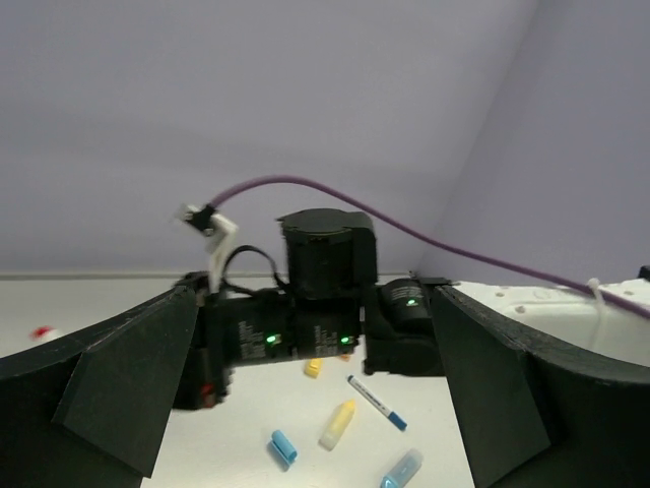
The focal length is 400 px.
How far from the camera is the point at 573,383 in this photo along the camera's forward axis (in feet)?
0.21

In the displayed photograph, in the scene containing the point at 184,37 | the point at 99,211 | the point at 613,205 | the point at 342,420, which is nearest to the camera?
the point at 342,420

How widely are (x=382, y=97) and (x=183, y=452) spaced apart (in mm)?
751

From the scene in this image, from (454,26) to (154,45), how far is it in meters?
0.61

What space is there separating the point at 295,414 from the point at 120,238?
0.47m

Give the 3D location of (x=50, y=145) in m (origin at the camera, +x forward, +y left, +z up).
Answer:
(0.622, 0.439, 0.164)

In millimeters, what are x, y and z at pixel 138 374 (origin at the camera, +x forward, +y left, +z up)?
(107, 51, -34)

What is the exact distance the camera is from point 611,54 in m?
0.78

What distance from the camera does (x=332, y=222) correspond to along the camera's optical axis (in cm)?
29.8

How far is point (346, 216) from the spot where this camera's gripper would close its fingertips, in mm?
168

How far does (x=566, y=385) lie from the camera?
0.217 feet

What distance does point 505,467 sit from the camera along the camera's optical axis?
0.09 metres

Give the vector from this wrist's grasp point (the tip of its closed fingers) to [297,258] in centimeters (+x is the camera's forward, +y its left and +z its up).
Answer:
(13.9, 1.7, 1.0)

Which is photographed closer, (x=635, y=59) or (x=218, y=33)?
(x=218, y=33)

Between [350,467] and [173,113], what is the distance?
62.5 centimetres

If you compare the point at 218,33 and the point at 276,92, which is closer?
the point at 218,33

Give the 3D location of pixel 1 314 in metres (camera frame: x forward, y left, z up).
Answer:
(0.573, 0.476, -0.094)

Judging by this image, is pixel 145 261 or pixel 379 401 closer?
pixel 379 401

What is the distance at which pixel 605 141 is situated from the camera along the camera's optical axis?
79.0cm

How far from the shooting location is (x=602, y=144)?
2.610ft

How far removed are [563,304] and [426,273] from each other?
0.90 meters

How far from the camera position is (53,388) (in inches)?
2.95

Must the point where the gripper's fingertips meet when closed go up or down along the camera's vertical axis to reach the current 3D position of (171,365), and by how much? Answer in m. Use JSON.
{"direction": "down", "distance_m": 0.021}

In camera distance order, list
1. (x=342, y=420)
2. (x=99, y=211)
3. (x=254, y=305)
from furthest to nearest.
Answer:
(x=99, y=211) > (x=342, y=420) > (x=254, y=305)

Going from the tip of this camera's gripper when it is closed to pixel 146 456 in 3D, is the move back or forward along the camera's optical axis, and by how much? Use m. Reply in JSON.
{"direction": "back", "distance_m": 0.037}

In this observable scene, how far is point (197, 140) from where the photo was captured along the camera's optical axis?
725 millimetres

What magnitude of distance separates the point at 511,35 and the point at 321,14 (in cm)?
50.4
